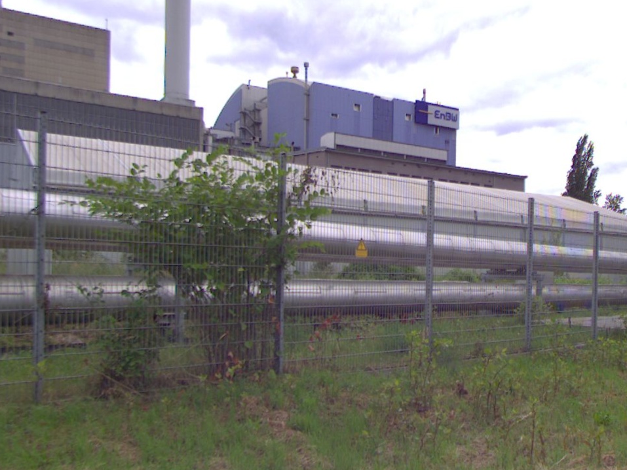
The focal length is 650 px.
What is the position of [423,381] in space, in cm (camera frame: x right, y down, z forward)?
(136, 176, 786)

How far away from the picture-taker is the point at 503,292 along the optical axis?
32.7 ft

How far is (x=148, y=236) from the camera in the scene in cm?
679

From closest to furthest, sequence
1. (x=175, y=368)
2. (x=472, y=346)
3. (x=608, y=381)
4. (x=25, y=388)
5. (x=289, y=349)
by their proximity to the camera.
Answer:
(x=25, y=388) → (x=175, y=368) → (x=608, y=381) → (x=289, y=349) → (x=472, y=346)

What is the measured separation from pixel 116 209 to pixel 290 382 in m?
2.39

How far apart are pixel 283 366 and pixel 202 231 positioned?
171 cm

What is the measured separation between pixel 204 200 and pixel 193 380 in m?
1.79

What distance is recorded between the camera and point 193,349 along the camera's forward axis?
23.2 ft

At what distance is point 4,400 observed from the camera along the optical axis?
5.72 metres

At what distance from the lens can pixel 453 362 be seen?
872cm

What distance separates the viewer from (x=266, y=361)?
24.4 ft

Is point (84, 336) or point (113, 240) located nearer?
point (84, 336)

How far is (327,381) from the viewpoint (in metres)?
7.24

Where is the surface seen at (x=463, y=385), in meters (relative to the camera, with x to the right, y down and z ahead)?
(1.79, 1.73, 7.54)

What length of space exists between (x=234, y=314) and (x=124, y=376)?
1.37m

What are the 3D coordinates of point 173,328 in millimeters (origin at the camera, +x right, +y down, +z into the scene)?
(-1399, 921, 6746)

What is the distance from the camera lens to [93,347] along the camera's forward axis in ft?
20.6

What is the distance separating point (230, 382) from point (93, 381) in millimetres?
1333

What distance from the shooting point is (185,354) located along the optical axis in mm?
7035

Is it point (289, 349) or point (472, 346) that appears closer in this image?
point (289, 349)

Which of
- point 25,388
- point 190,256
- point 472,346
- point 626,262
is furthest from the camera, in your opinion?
point 626,262

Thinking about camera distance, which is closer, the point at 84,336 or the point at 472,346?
the point at 84,336

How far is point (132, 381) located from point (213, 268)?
1365 millimetres
